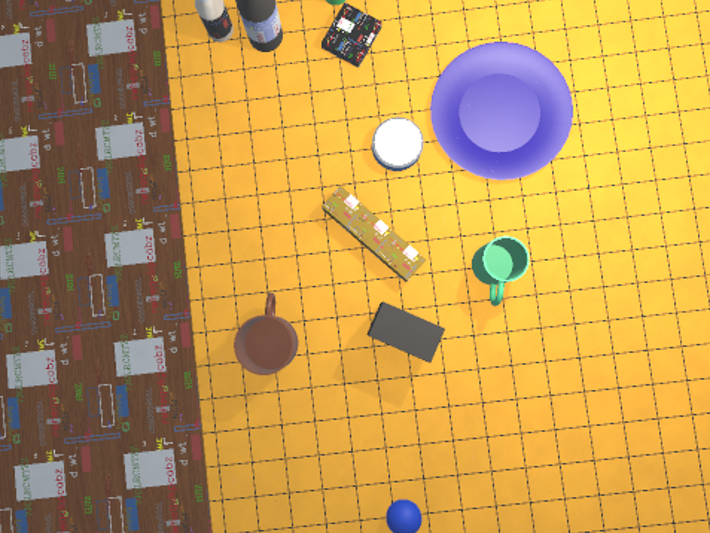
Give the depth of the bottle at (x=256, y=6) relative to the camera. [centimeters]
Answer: That's 100.7 cm.
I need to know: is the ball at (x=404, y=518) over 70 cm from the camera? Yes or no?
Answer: yes
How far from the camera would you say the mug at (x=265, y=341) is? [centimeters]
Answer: Maybe 111.6 cm.
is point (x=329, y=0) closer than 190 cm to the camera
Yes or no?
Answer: yes
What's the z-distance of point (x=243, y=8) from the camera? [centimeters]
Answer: Roughly 101.4 cm.
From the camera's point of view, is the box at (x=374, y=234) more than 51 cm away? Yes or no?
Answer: yes
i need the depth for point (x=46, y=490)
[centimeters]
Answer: I'd estimate 195.4 cm.
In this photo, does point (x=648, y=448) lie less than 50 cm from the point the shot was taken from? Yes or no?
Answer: no
